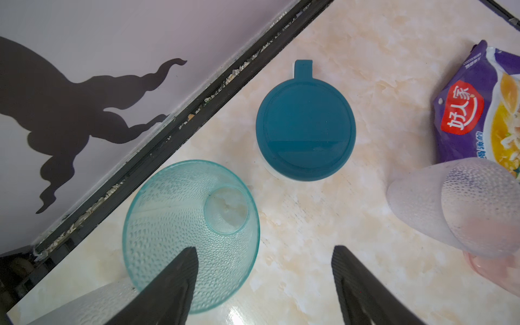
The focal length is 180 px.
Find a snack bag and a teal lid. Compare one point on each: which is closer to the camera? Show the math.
Snack bag: at (477, 104), depth ~ 23.5 cm
Teal lid: at (306, 123), depth ~ 15.0 cm
Depths: 15.0 < 23.5
Answer: teal lid
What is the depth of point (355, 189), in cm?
22.4
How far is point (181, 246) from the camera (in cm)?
15.3
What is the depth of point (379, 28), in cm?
26.1
